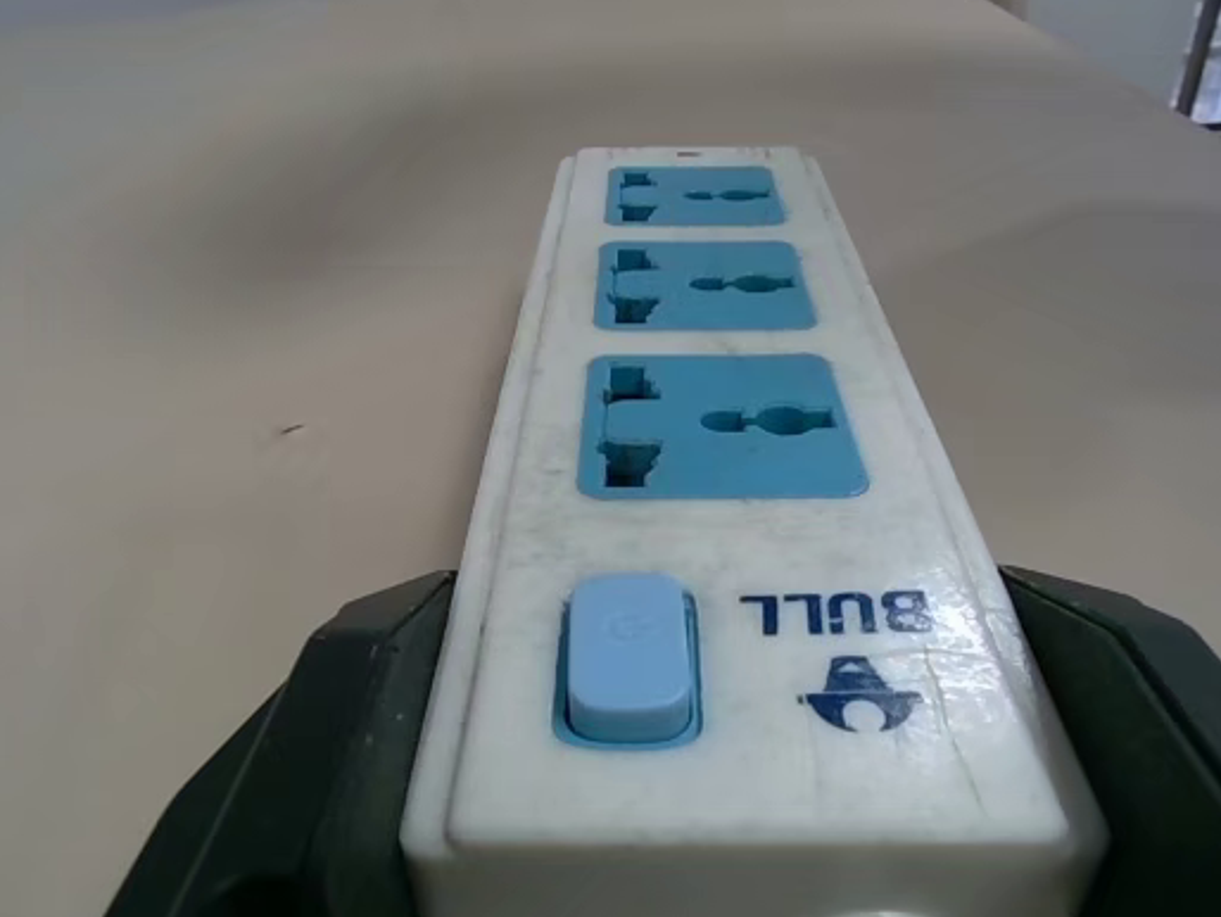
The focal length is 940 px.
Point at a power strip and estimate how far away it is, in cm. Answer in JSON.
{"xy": [744, 770], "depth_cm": 7.4}
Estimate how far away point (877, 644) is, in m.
0.085
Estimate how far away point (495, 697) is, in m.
0.082
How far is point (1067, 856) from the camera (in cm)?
7.1
